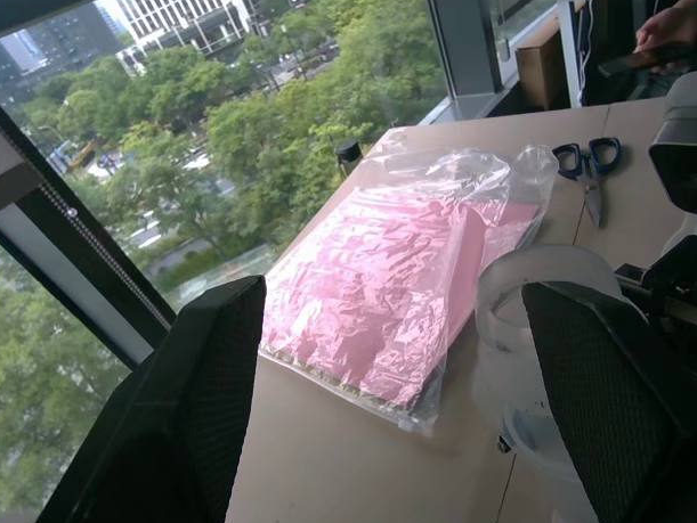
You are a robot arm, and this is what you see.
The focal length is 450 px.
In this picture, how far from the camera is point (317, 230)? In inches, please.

24.0 inches.

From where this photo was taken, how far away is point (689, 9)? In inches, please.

30.1 inches.

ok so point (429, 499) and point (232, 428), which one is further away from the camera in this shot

Point (429, 499).

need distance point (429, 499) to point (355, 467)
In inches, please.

2.4 inches.

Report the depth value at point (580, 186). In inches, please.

19.6 inches.

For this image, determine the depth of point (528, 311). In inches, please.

4.1 inches.

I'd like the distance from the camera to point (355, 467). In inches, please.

13.6 inches.

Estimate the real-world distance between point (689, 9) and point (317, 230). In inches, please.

29.1 inches.

